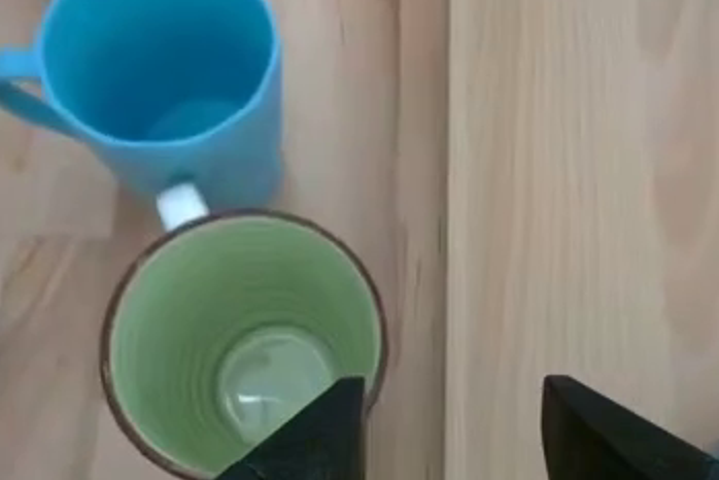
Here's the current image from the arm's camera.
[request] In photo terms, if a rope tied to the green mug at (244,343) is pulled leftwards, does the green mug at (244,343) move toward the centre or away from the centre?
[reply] away from the centre
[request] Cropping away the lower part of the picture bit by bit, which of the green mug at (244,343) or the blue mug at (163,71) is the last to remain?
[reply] the blue mug
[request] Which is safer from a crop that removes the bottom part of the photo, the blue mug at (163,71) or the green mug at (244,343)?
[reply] the blue mug
